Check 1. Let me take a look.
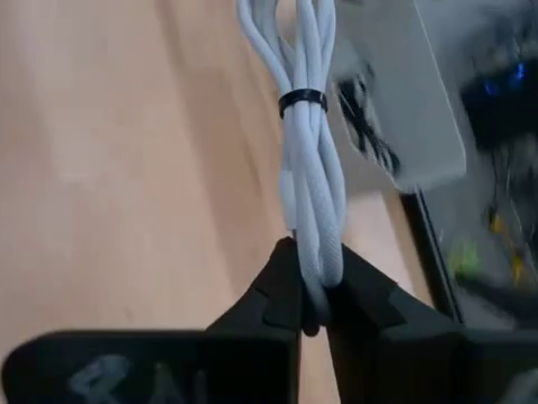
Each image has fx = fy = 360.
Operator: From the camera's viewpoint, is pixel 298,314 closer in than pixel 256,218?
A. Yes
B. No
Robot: A.
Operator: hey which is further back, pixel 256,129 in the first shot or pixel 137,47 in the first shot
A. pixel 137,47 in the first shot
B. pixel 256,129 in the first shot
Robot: B.
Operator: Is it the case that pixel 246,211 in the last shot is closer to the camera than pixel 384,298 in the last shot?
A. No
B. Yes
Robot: A.
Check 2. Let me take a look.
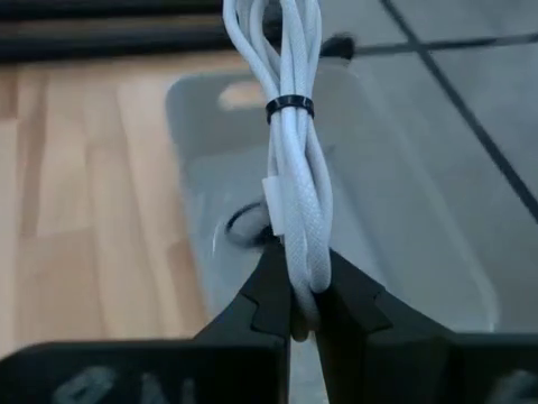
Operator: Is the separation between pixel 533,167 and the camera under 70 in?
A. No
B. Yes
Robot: B.
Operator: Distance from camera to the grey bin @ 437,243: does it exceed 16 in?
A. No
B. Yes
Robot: A.
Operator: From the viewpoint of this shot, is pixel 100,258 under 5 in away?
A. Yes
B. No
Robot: B.
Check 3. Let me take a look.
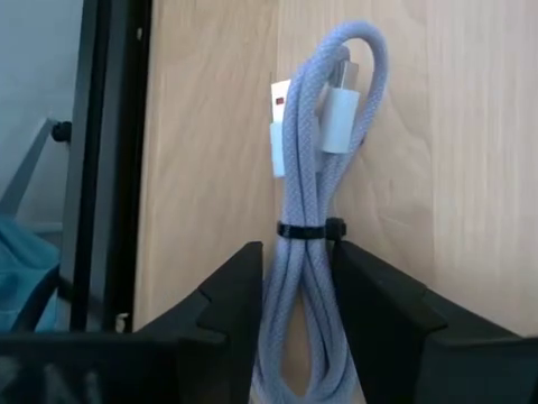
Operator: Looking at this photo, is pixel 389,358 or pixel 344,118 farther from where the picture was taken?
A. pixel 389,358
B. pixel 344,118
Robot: B.
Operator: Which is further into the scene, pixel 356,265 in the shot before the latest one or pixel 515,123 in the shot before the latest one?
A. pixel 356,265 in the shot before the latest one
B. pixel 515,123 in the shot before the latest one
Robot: B.
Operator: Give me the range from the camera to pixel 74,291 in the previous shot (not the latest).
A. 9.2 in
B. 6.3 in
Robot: A.
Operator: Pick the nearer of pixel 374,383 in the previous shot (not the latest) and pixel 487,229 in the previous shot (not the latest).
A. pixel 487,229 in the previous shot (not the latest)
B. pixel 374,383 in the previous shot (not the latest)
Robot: B.
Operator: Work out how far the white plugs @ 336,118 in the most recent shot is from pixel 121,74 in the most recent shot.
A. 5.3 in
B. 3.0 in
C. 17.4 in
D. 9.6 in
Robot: B.
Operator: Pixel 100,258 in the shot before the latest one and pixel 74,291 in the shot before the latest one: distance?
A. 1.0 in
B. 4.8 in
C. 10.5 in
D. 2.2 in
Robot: A.
